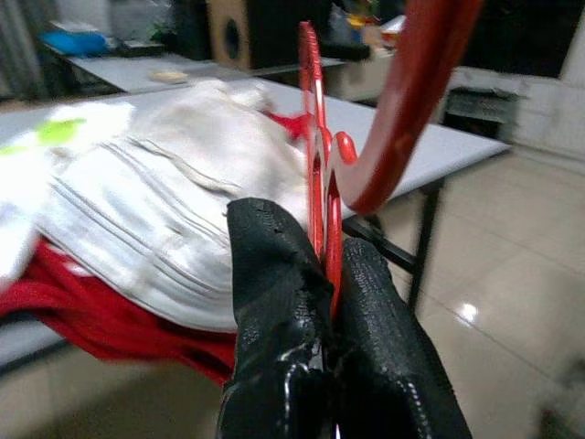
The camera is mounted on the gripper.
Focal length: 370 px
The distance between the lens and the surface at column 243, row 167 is thirty-two centimetres.
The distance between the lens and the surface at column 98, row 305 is twenty-five centimetres.
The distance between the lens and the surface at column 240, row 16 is ninety-nine centimetres.
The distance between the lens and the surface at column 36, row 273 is twenty-six centimetres.
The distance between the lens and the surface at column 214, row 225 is twenty-six centimetres.
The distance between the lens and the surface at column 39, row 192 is twenty-eight centimetres.
